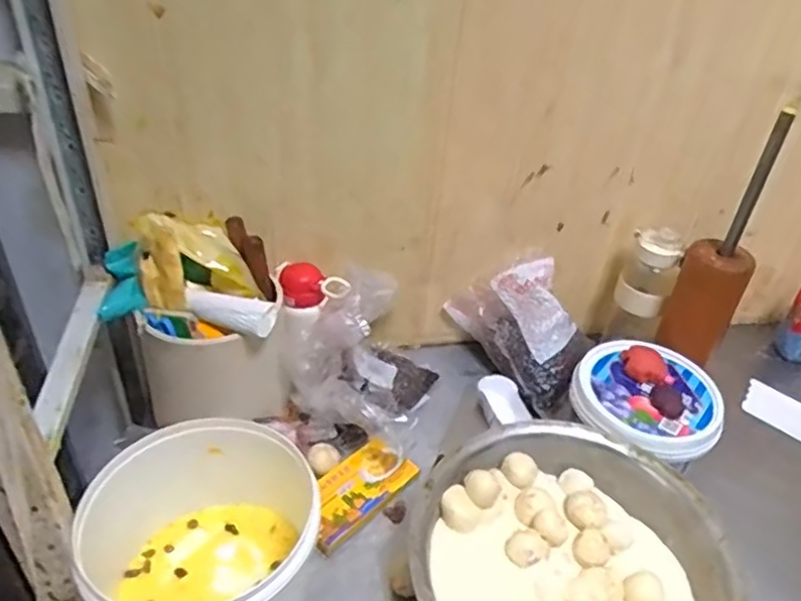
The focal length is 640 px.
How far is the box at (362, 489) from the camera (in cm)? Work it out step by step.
Edges: (317, 547), (413, 461)
Real size ≈ 17.0 cm
Apparent size = √((413 − 317)² + (547 − 461)²) = 129 px
Distance = focal length × real size / apparent size = 640 × 17.0 / 129 = 84.3 cm
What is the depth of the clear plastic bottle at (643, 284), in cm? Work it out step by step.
Edges: (664, 227), (621, 339)
Real size ≈ 19.9 cm
Apparent size = √((664 − 621)² + (339 − 227)²) = 120 px
Distance = focal length × real size / apparent size = 640 × 19.9 / 120 = 106.1 cm
